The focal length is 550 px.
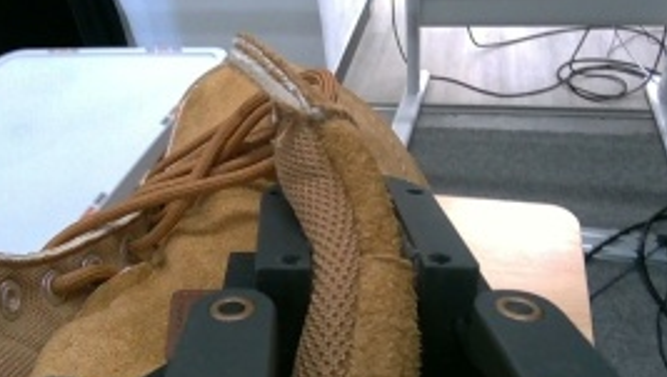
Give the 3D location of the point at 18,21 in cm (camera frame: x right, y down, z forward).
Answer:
(-82.5, -43.9, 136.1)

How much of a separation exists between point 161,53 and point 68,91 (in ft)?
0.273

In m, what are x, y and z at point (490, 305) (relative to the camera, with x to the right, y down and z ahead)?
(0.022, 0.016, 0.077)

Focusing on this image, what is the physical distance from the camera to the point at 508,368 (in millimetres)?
65

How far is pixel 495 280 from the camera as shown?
451 millimetres

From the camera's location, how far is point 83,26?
145.4 cm

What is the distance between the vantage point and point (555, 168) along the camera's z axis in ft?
5.008

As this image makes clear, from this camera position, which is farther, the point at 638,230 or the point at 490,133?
the point at 490,133

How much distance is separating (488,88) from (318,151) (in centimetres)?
188.3

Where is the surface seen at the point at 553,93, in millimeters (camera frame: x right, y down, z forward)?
(711, -310, 1817)

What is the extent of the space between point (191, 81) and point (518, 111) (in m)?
1.518

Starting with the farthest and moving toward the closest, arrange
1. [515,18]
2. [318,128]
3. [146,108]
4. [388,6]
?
[388,6] > [515,18] > [146,108] > [318,128]

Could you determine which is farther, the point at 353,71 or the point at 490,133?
the point at 353,71

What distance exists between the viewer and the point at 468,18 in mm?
1671

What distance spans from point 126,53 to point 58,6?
1059mm

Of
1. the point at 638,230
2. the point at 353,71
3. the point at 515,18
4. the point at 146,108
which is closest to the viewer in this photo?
the point at 146,108

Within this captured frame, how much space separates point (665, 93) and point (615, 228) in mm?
560

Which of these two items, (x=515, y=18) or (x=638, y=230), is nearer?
(x=638, y=230)

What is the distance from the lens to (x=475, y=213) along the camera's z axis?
0.513 m

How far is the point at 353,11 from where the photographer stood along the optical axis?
213.6 centimetres

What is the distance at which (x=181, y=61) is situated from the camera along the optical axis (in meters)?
0.444

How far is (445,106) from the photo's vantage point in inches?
71.71

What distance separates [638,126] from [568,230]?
135.1cm
